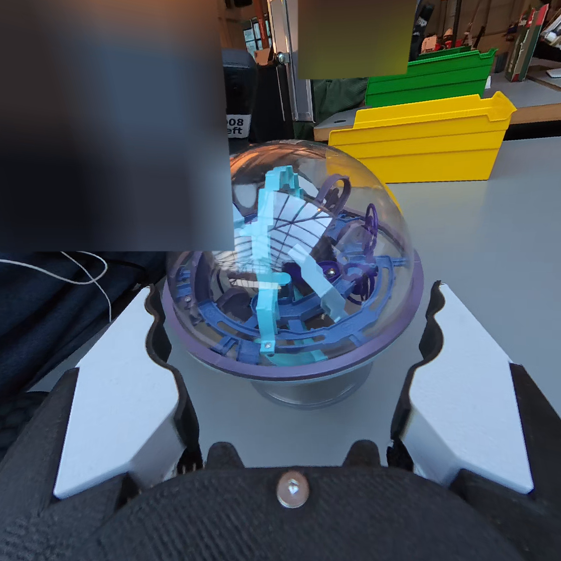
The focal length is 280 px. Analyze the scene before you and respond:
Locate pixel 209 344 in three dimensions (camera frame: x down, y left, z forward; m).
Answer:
(0.032, 0.033, 0.136)

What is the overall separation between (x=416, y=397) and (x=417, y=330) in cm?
19.5

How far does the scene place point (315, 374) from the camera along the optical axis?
12.0cm

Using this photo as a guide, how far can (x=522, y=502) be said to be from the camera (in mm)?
46

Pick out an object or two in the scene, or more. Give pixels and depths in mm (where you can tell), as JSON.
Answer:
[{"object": "white cord", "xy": [85, 270]}, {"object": "maze ball", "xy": [300, 277], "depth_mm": 128}, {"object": "grey table", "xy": [504, 288], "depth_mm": 259}, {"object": "yellow bin", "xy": [418, 145], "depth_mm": 471}, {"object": "green bin", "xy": [428, 76], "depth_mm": 704}, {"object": "clear round stand", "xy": [310, 391]}]

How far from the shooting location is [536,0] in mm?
4485

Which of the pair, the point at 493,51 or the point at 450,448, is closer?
the point at 450,448

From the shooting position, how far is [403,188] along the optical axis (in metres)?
0.51

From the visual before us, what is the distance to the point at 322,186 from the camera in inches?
5.62

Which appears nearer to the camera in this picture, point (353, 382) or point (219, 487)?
point (219, 487)

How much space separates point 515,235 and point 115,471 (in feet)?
1.40

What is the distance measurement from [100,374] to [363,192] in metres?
0.13

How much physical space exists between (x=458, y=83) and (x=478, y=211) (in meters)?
0.51

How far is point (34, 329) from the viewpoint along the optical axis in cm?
28.1

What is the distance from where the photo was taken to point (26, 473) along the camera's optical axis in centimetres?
5.8

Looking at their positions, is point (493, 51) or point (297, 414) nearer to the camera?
point (297, 414)

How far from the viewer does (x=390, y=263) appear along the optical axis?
13.2cm

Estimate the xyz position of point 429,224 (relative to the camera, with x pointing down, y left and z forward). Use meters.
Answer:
(-0.079, -0.214, 0.386)
